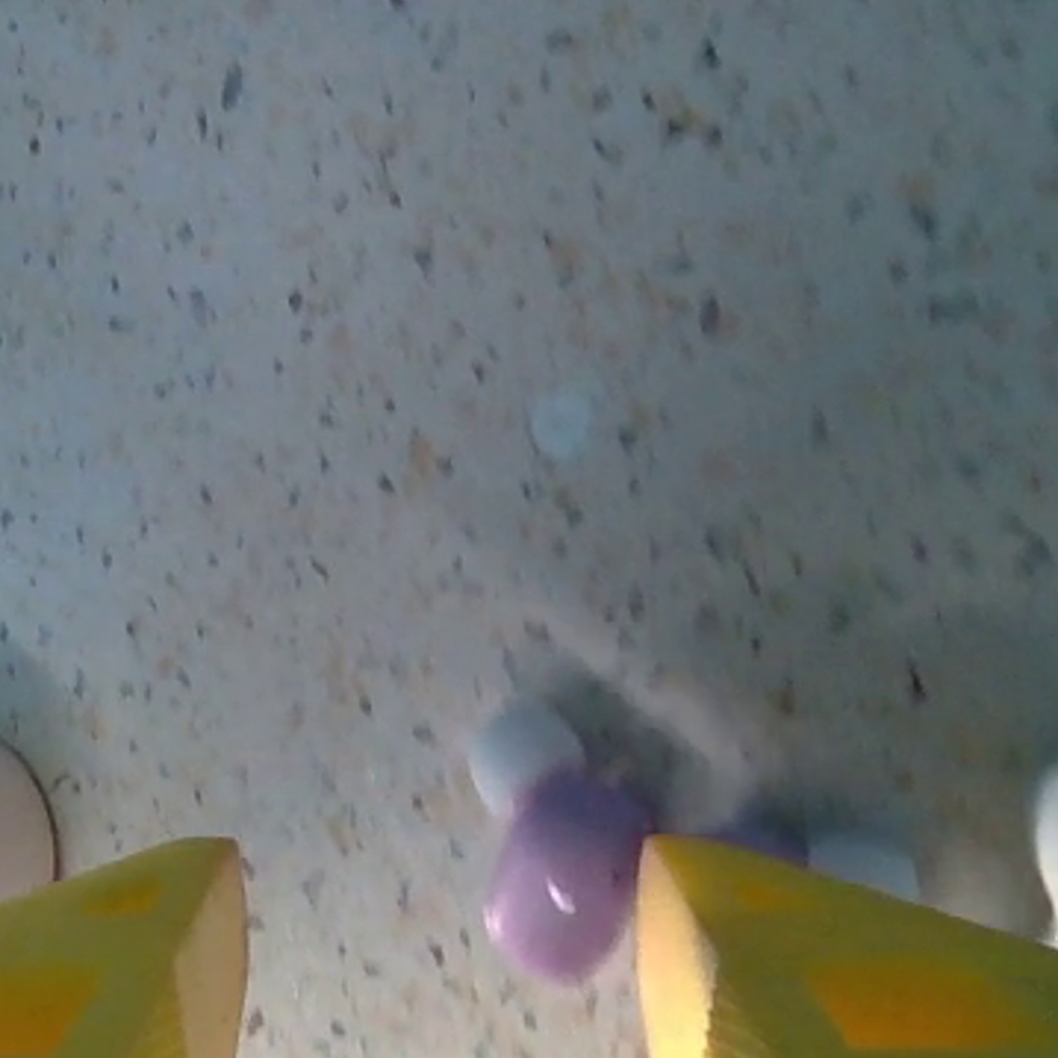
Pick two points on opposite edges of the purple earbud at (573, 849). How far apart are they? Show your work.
Real span ≈ 2.0 cm
Opposite edges: (538, 976), (594, 777)
Span in the image = √((594 - 538)² + (976 - 777)²) = 207 px
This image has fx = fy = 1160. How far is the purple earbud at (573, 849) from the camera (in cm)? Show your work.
Distance from the camera = focal length × real span / span in the image = 1160 × 2.0 / 207 = 11.2 cm
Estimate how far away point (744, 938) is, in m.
0.072
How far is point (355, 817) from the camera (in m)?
0.144
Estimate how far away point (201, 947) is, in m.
0.079
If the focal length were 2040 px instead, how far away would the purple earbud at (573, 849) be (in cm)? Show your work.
Distance from the camera = focal length × real span / span in the image = 2040 × 2.0 / 207 = 19.7 cm
